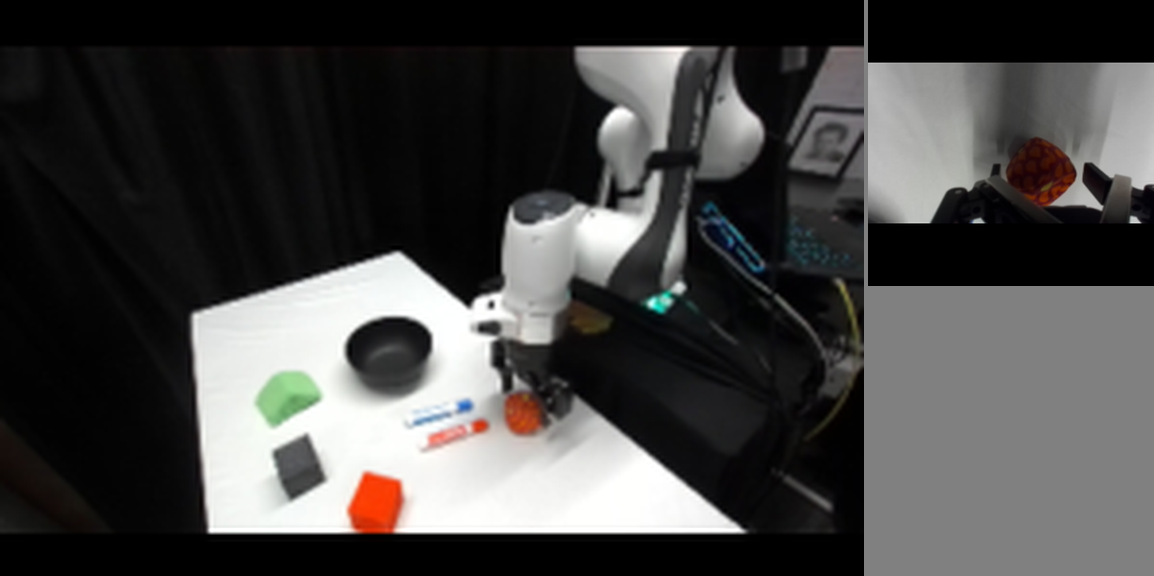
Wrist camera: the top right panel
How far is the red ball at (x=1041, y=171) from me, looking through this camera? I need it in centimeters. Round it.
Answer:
13 cm, roughly.
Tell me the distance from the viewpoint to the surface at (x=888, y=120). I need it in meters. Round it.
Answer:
The depth is 0.16 m.
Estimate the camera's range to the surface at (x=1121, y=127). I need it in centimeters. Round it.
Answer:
Roughly 18 cm from the viewpoint.
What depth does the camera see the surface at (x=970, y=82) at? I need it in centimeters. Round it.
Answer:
16 cm, roughly.
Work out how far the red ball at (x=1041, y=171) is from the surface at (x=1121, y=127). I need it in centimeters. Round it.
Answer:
Looks like 12 cm.
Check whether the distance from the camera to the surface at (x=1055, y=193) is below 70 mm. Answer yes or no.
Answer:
no
